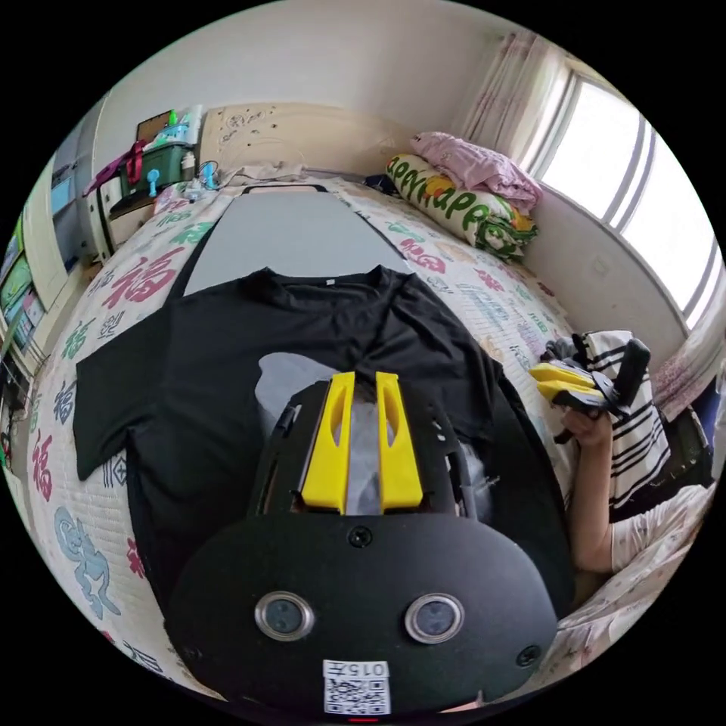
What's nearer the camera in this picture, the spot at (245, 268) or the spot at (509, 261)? spot at (245, 268)
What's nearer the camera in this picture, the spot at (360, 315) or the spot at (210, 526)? spot at (210, 526)
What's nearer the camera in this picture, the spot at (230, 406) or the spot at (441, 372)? spot at (230, 406)
